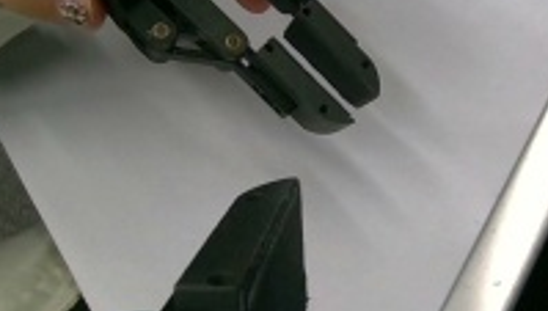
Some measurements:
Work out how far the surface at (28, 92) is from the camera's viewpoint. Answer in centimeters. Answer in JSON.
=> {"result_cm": 34.9}
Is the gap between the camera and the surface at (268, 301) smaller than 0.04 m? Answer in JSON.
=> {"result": false}
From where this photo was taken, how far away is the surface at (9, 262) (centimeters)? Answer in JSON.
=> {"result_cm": 38.5}
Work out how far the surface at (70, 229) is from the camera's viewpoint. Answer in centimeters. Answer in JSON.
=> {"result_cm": 29.3}
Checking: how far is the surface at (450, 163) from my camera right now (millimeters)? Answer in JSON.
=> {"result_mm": 234}
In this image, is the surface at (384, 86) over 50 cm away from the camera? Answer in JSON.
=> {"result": false}
